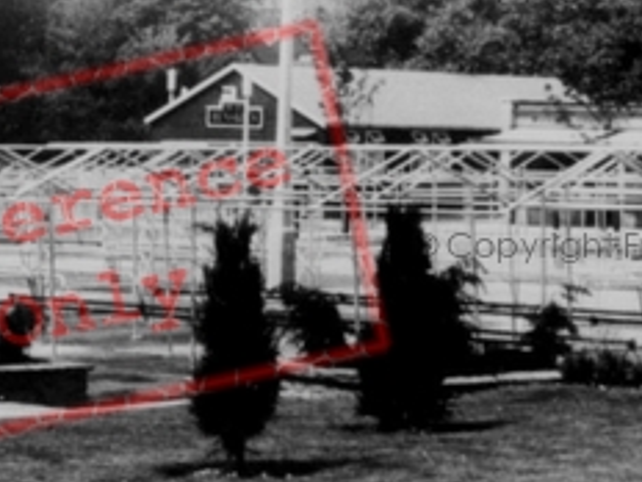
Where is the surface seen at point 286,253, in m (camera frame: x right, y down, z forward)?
(-0.52, 0.19, 33.17)

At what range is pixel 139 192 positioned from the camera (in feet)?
105

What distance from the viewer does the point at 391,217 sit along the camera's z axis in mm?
15915

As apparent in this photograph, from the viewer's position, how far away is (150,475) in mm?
12927

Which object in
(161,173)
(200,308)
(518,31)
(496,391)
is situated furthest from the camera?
(518,31)

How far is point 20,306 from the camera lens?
2174 cm

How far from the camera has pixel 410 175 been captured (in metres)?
33.5

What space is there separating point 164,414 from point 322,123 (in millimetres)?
45286

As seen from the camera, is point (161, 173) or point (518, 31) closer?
point (161, 173)

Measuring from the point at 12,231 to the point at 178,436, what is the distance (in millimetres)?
17668

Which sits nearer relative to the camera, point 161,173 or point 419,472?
point 419,472

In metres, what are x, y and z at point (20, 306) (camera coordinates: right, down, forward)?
(-2.98, 0.65, 21.74)

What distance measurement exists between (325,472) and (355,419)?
10.5ft

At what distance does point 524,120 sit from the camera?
6662 centimetres

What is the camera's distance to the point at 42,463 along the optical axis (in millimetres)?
13548

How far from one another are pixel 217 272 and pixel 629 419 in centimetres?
493

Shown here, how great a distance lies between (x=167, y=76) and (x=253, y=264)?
221ft

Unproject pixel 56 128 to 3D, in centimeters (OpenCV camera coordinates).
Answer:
(-869, -370, 7211)

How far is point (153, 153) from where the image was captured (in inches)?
1696

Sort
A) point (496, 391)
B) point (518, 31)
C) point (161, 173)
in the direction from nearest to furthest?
point (496, 391)
point (161, 173)
point (518, 31)

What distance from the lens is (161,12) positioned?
77424mm

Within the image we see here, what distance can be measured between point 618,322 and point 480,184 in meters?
10.0
